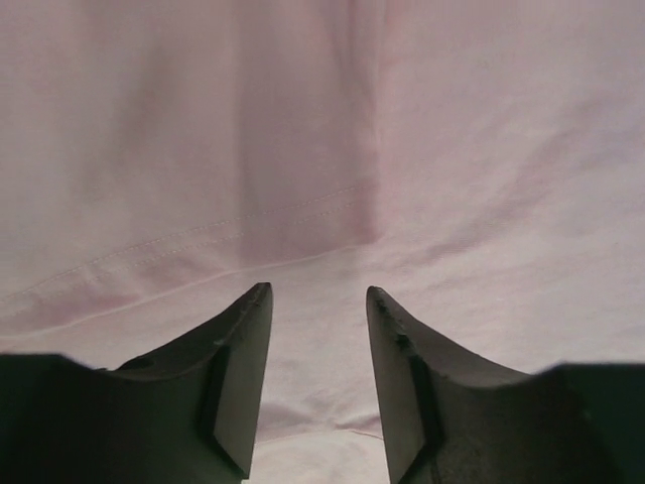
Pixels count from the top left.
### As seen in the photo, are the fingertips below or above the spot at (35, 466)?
The fingertips appear above the spot at (35, 466) in the photo.

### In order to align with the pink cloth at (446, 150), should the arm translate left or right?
Looks like right.

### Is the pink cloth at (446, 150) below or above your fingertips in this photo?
The pink cloth at (446, 150) appears above the fingertips in the photo.

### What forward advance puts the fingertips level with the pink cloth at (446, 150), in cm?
5.1 cm along the approach axis.

